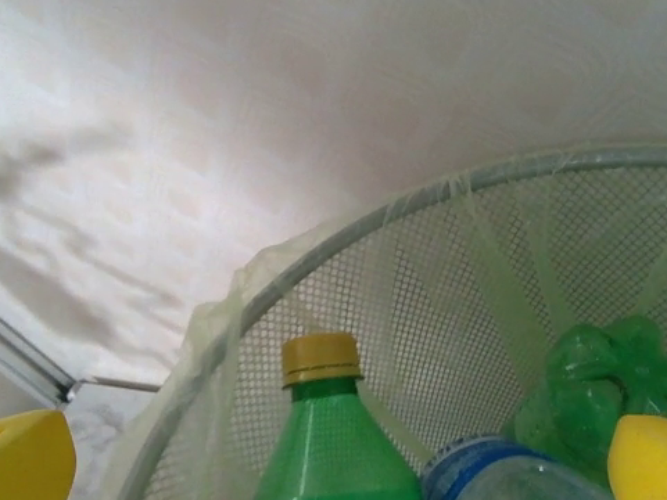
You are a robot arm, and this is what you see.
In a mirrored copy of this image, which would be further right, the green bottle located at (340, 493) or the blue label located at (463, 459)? The green bottle
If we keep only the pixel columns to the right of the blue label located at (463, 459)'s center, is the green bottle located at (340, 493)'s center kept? No
